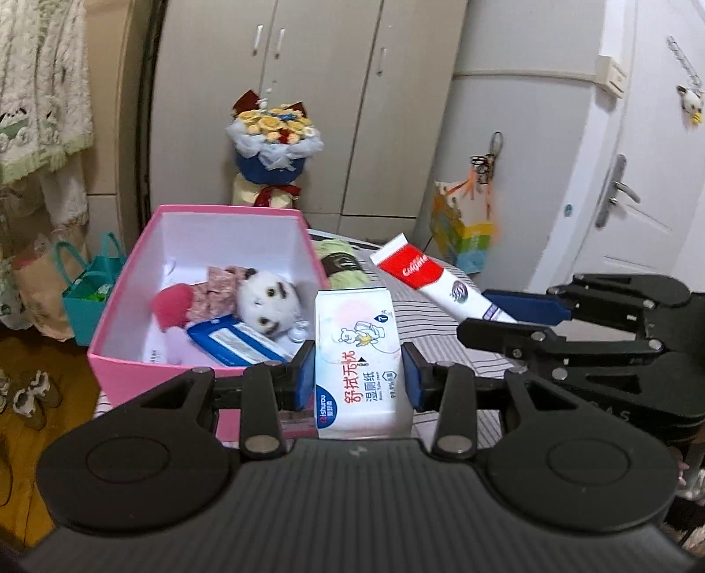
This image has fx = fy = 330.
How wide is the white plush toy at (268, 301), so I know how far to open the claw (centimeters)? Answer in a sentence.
The real width of the white plush toy at (268, 301) is roughly 7.4 cm.

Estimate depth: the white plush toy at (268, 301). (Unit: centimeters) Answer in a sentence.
From the viewpoint of this photo, the white plush toy at (268, 301) is 34.6 cm away.

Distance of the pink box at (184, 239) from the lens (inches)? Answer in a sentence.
The camera sees the pink box at (184, 239) at a depth of 16.9 in.

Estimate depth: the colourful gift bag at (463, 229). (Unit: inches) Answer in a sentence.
The colourful gift bag at (463, 229) sits 35.0 in from the camera.

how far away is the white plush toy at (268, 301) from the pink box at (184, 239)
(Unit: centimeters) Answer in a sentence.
The estimated distance from the white plush toy at (268, 301) to the pink box at (184, 239) is 18.9 cm.

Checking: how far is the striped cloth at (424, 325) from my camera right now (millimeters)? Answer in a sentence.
Relative to the camera, the striped cloth at (424, 325) sits at a depth of 477 mm.

